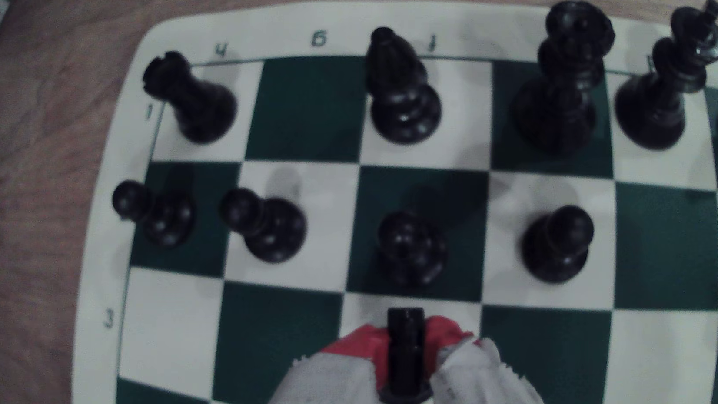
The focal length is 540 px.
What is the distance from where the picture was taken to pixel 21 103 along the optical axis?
20.4 cm

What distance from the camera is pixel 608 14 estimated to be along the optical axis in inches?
6.07

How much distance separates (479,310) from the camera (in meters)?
0.137

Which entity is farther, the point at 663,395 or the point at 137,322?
the point at 137,322

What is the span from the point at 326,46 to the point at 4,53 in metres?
0.202

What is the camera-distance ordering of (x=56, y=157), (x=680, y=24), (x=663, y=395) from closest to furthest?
(x=680, y=24) < (x=663, y=395) < (x=56, y=157)

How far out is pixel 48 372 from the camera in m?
0.161

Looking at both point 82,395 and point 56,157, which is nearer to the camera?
point 82,395

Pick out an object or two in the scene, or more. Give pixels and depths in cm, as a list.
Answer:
- knight (405,354): 11.7 cm
- cream square (364,309): 14.4 cm

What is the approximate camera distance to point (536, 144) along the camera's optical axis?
14.5cm

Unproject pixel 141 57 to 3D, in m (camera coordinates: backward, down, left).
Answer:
(-0.188, -0.058, 0.086)

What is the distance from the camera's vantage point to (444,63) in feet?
0.525

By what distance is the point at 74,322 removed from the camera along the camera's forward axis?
0.164 meters

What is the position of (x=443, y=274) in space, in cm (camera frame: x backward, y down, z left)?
(-14.2, 1.9, -2.3)

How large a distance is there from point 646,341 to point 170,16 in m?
0.205

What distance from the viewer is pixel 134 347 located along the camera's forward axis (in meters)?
0.155

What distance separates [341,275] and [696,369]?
0.109 metres
